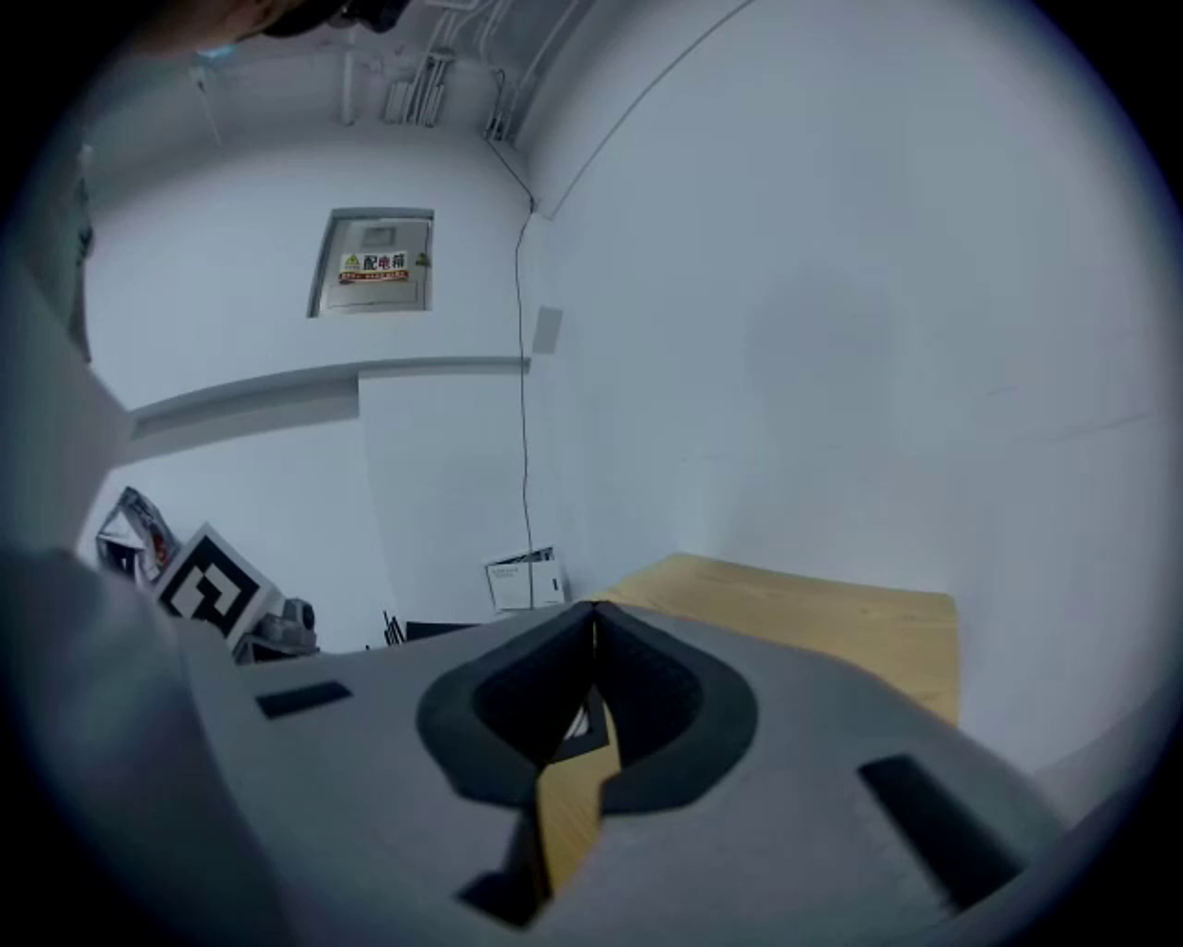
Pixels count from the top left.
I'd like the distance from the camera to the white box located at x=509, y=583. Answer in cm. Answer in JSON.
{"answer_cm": 98.5}
